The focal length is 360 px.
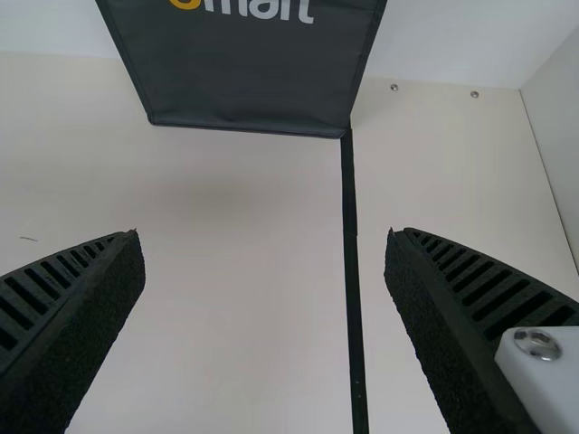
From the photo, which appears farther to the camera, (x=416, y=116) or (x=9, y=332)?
(x=416, y=116)

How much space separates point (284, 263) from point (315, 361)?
121 mm

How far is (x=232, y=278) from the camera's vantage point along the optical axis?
44.0 cm

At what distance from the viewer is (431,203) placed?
0.505 meters

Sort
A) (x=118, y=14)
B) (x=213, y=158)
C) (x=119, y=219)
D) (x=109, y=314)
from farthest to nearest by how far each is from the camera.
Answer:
1. (x=213, y=158)
2. (x=119, y=219)
3. (x=118, y=14)
4. (x=109, y=314)

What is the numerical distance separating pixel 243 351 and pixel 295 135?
12.31 inches

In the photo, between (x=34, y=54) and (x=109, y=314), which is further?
(x=34, y=54)

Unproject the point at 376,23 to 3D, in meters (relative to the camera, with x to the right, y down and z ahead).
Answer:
(0.091, -0.204, 0.372)

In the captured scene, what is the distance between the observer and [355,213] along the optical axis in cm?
48.9

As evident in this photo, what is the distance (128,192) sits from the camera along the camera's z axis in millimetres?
480

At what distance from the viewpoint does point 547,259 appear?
1.576ft

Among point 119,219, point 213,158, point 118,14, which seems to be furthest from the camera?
point 213,158

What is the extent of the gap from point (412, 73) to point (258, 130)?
28.7 cm

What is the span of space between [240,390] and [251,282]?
121 mm

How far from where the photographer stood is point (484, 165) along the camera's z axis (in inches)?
21.26

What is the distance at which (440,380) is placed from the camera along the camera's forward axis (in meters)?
0.077

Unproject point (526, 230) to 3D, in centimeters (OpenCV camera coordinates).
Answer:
(33.4, 1.9, 49.7)

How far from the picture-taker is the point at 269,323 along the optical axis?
42.1 centimetres

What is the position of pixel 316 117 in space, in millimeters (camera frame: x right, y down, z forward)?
(37, -141, 509)

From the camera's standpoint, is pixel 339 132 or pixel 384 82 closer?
pixel 339 132

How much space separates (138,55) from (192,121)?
12.0cm

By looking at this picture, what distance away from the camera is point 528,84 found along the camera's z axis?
59.3 cm

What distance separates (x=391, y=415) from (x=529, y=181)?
0.399 meters
